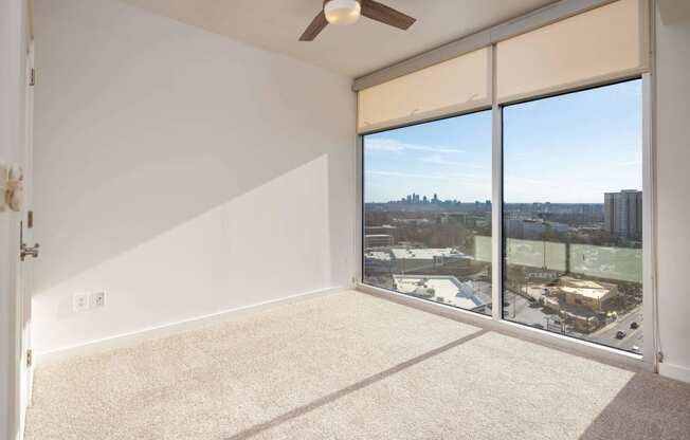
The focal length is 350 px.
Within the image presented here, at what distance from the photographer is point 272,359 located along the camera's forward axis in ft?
8.02

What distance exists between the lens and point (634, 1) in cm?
230

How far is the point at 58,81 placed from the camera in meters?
2.39

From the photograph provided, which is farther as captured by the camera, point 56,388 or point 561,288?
point 561,288

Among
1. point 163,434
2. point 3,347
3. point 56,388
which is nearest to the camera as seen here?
point 3,347

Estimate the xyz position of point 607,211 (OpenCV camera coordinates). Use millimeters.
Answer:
(1859, -64, 2490)

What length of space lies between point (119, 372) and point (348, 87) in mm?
3561

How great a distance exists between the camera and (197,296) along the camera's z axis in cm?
306

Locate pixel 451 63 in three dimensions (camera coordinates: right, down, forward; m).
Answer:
(1.01, -1.48, 3.34)

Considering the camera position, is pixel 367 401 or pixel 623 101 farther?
pixel 623 101

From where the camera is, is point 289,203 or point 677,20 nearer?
point 677,20

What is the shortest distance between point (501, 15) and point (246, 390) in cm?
329

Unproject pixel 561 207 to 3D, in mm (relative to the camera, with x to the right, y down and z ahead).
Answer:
(1678, -94, 2730)

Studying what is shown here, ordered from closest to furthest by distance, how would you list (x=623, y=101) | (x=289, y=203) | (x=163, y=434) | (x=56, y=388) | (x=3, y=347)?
(x=3, y=347)
(x=163, y=434)
(x=56, y=388)
(x=623, y=101)
(x=289, y=203)

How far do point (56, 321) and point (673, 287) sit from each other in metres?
4.05

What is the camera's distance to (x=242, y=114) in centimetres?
331

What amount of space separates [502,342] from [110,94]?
349 centimetres

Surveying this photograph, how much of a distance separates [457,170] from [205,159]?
2.35 metres

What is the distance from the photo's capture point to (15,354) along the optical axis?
1230 mm

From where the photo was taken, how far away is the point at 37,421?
1738 mm

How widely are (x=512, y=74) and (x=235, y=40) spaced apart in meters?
2.45

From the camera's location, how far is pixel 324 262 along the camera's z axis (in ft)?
13.2

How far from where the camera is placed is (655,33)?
7.32 ft
